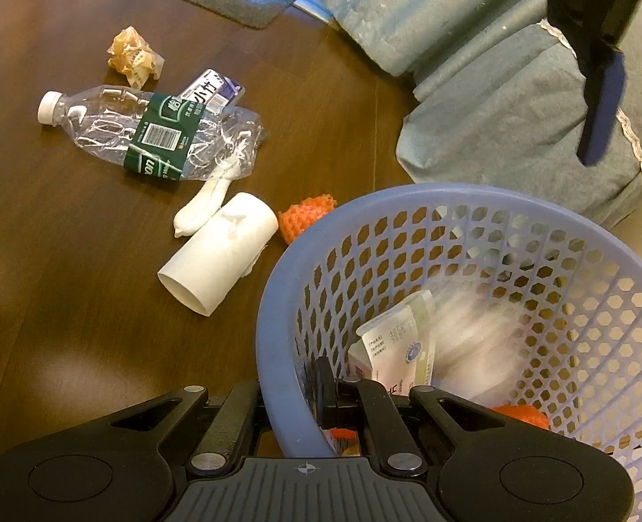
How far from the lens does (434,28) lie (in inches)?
19.02

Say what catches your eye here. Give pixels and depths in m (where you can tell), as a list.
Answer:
- orange net (307,214)
- paper tube (222,253): 0.219 m
- carton (396,346)
- crushed bottle (142,126): 0.217 m
- wrapper (213,87): 0.281 m

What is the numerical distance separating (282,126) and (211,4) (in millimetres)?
323

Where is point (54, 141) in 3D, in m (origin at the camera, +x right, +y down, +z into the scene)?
(-0.235, -0.110, 0.207)

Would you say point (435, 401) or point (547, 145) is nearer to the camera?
point (435, 401)

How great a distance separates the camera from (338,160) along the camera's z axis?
0.382 m

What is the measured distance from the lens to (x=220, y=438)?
0.194 feet

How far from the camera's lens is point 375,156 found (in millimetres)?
427

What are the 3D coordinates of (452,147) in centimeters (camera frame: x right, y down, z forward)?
(19.2, -16.5, 43.3)

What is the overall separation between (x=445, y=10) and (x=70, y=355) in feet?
2.345

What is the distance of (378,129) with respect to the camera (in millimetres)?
466

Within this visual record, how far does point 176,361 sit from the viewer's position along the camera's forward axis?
0.202 metres

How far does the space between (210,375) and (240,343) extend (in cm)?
3.4

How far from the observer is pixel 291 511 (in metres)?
0.041

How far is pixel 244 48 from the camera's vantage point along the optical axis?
1.302 feet

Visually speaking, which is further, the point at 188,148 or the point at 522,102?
the point at 522,102

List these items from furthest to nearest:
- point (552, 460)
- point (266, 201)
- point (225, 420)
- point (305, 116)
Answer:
1. point (305, 116)
2. point (266, 201)
3. point (225, 420)
4. point (552, 460)

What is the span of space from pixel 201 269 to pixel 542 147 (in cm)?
43.7
